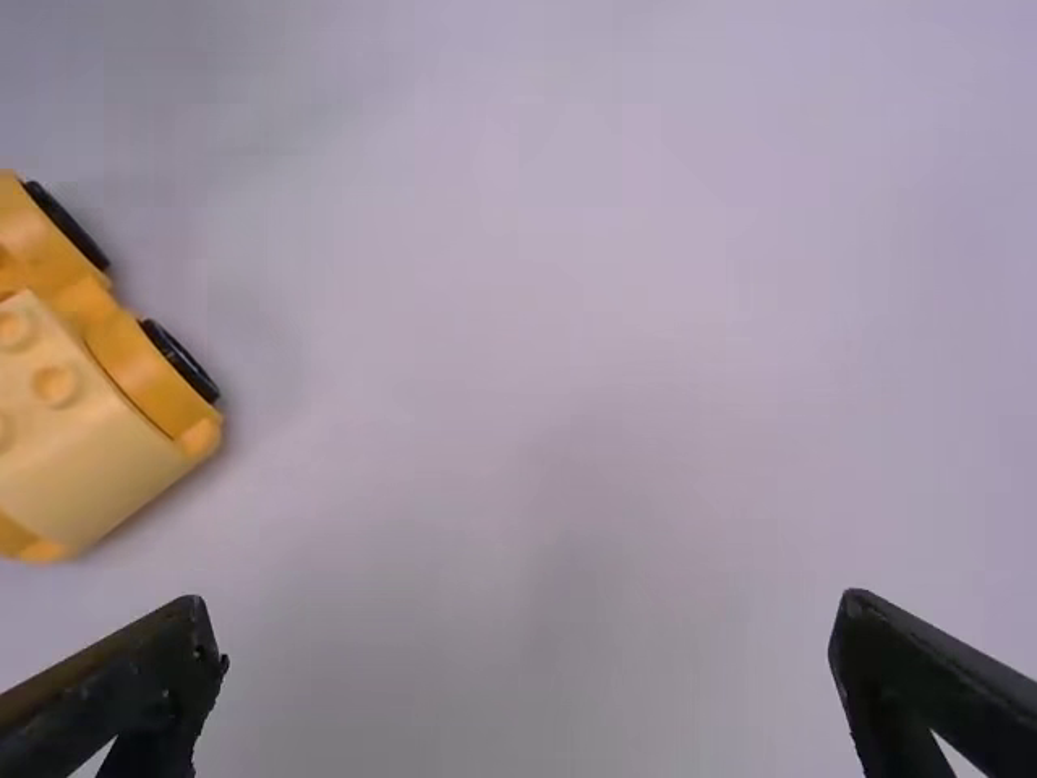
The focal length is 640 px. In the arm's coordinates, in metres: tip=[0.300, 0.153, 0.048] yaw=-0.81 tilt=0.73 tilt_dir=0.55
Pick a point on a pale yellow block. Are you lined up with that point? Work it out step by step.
Pale yellow block: at (85, 461)
Spot straight below the gripper: (469, 598)
Gap right in the image: about -0.088 m
Gap up in the image: about 0.031 m
Image right, in the arm's axes = (cos(yaw), sin(yaw)) = (cos(-0.81), sin(-0.81)) = (0.689, -0.724)
Image up, in the arm's axes = (-sin(yaw), cos(yaw)) = (0.724, 0.689)
Move = gap right * image right + gap up * image up = -0.088 * (0.689, -0.724) + 0.031 * (0.724, 0.689) = (-0.038, 0.085) m
Goal = tip + move = (0.300, 0.153) + (-0.038, 0.085) = (0.262, 0.238) m
Distance to move = sqrt((-0.038)^2 + 0.085^2) = 0.093 m
Lined up (within 0.02 m)? 0.093 >= 0.02, so no
